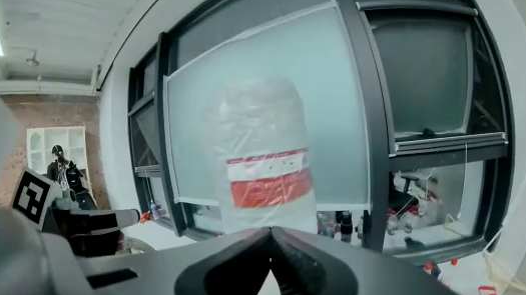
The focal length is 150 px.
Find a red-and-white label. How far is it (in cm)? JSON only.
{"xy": [270, 179], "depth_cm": 27.4}
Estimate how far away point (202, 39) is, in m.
1.139
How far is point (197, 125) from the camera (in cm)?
116.3
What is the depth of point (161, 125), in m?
1.311
